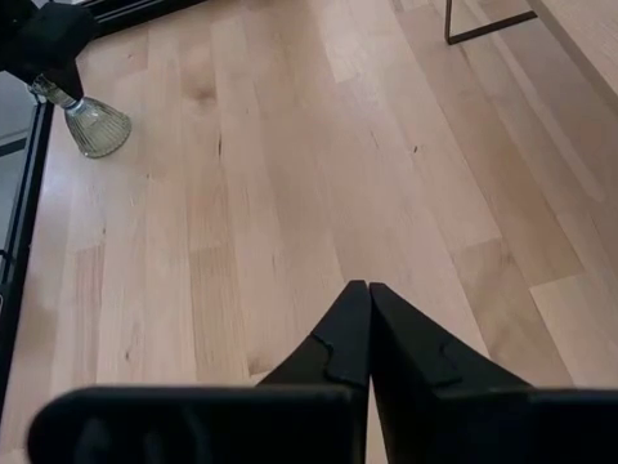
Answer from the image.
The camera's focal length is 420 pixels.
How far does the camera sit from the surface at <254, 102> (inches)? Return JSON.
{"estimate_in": 19.4}

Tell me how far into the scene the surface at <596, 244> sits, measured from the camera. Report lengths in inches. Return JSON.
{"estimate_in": 12.6}

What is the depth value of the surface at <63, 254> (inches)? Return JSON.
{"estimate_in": 18.0}

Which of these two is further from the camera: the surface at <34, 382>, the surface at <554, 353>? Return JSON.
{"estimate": "surface at <34, 382>"}

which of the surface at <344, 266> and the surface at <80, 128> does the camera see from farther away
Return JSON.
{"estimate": "surface at <80, 128>"}

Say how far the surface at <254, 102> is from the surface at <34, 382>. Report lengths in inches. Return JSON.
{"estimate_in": 14.2}

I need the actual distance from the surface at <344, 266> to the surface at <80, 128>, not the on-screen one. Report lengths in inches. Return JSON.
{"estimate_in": 13.8}

